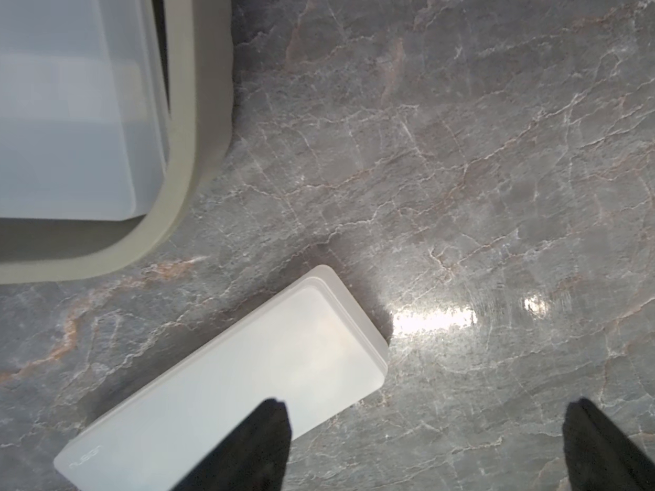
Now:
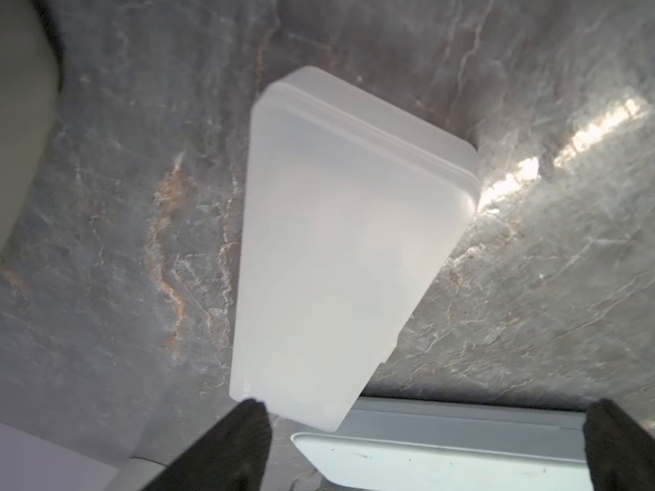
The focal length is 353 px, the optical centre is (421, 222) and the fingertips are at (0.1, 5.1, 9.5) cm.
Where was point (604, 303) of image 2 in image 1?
[414, 468]
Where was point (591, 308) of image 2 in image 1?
[405, 470]
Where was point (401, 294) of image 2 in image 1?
[307, 412]
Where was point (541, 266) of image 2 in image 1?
[389, 429]
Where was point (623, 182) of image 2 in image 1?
[448, 396]
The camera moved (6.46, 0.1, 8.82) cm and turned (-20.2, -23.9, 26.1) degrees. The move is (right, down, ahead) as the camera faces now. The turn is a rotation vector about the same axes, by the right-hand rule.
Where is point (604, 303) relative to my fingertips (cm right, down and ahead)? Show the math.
Same point in image 1: (414, 468)
Lens distortion: small, but non-square pixels can throw off triangulation
Estimated depth: about 15.4 cm
Right of the camera: about 8.0 cm
Down from the camera: about 3.3 cm
From the fingertips = (right, down, depth) - fingertips = (8.0, 3.3, 15.4) - (0.1, 5.1, 9.5) = (7.9, -1.8, 5.9) cm
Would closing now pinch that exact spot? no
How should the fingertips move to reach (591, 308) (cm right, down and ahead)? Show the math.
Same point in image 1: (405, 470)
Lens distortion: small, but non-square pixels can throw off triangulation
Estimated depth: about 15.6 cm
Right of the camera: about 7.5 cm
Down from the camera: about 3.5 cm
From the fingertips = (right, down, depth) - fingertips = (7.5, 3.5, 15.6) - (0.1, 5.1, 9.5) = (7.4, -1.6, 6.1) cm
Would closing now pinch that exact spot? no
